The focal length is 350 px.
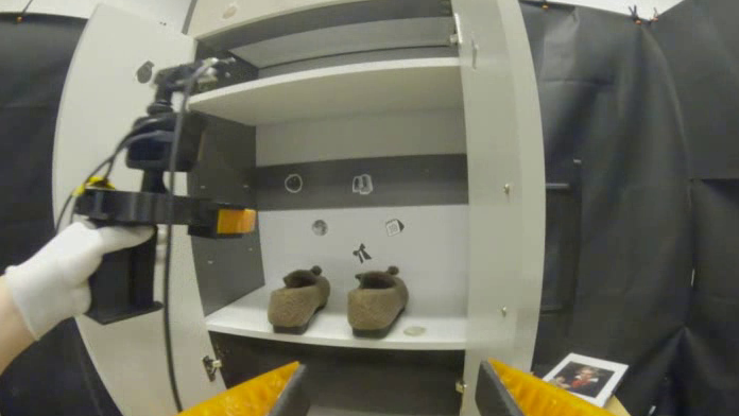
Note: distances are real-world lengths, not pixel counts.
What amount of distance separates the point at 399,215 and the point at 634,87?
37.54 inches

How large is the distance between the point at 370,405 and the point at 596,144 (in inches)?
40.00

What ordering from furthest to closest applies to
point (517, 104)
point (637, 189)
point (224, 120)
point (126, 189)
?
1. point (637, 189)
2. point (224, 120)
3. point (126, 189)
4. point (517, 104)

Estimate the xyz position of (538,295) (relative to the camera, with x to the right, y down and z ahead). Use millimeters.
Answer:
(107, 61, 189)

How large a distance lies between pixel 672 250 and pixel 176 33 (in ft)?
4.725

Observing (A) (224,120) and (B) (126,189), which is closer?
(B) (126,189)

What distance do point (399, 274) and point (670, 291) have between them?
93.8 cm

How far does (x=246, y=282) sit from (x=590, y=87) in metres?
1.190

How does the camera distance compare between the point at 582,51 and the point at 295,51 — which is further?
the point at 582,51

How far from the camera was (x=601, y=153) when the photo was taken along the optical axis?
863 millimetres

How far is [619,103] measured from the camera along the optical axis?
834 millimetres

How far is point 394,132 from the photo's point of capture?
0.729 metres

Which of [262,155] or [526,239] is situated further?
[262,155]

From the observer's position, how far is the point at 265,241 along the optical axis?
2.631 feet

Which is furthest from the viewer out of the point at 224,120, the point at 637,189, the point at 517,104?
the point at 637,189

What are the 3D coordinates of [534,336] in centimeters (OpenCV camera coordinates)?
(10.9, 9.5, 19.0)

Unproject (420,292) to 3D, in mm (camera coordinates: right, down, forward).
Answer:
(113, 211, 721)

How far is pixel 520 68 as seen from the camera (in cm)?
18.0

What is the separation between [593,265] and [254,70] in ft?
3.741

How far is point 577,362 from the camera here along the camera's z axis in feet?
2.150

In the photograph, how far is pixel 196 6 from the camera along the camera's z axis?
1.600 feet

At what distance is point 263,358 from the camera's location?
704mm

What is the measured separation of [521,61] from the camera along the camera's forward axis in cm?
18.0
